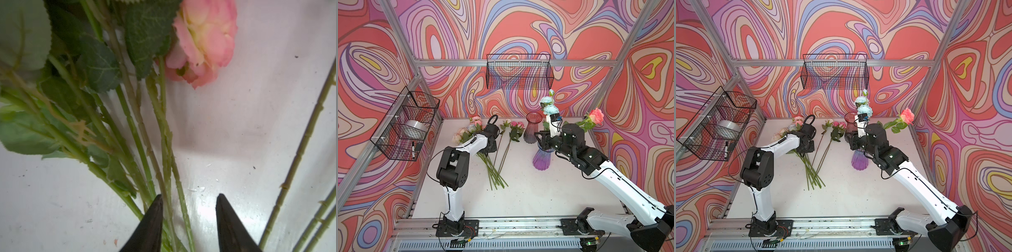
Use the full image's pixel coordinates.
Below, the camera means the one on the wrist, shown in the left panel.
### The pink bloom @ (203, 41): lateral and vertical shift needed to align the TCP, in cm? A rough figure will do. Number only. Positive means right and up.
(+1, +9)

### how far do I still have to push forward to be even with the pink bloom @ (203, 41)
Report lengths in cm. A rough figure will do. Number only.
3

